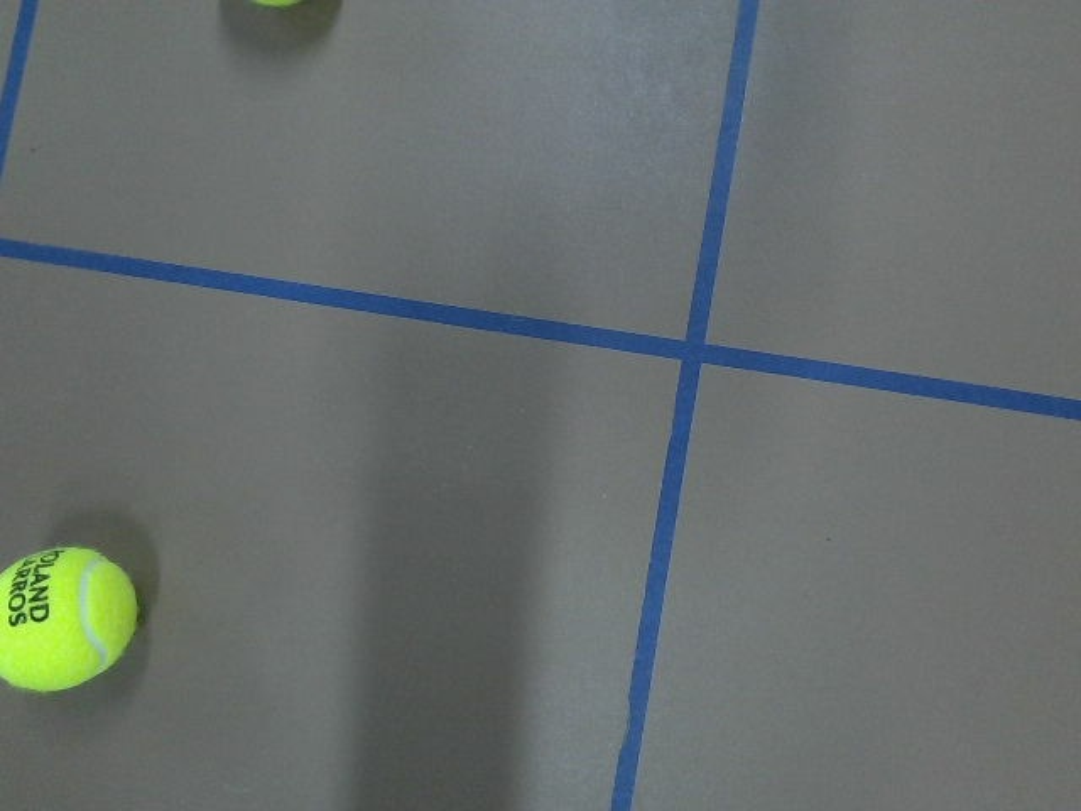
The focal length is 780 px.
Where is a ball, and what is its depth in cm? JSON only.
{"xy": [70, 598], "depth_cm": 36.9}
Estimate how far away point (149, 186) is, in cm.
43.3
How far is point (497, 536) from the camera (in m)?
0.410
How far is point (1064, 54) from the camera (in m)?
0.403
